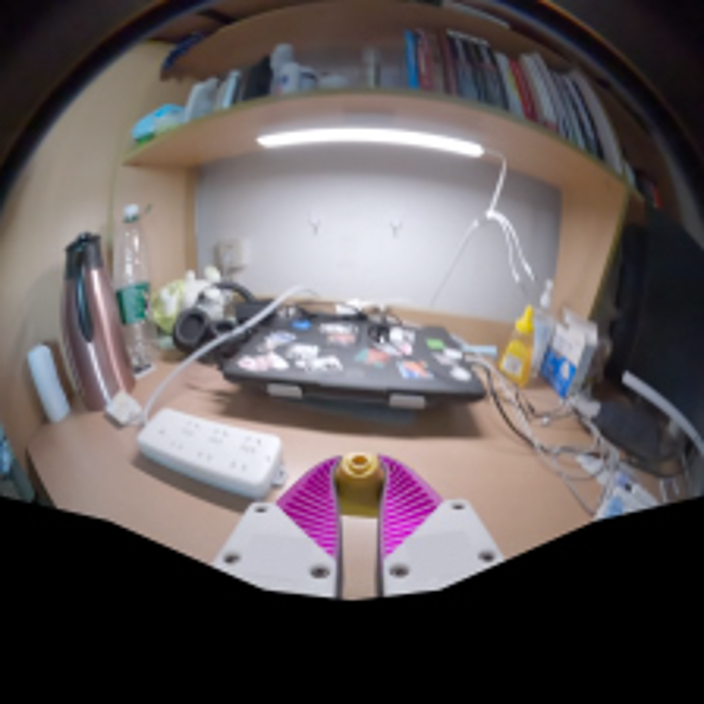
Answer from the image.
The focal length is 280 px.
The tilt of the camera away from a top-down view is 64°.
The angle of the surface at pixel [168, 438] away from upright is 89°.
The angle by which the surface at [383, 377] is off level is 1°.
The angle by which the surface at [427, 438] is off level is 0°.
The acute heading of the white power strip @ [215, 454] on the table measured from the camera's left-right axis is 7°.
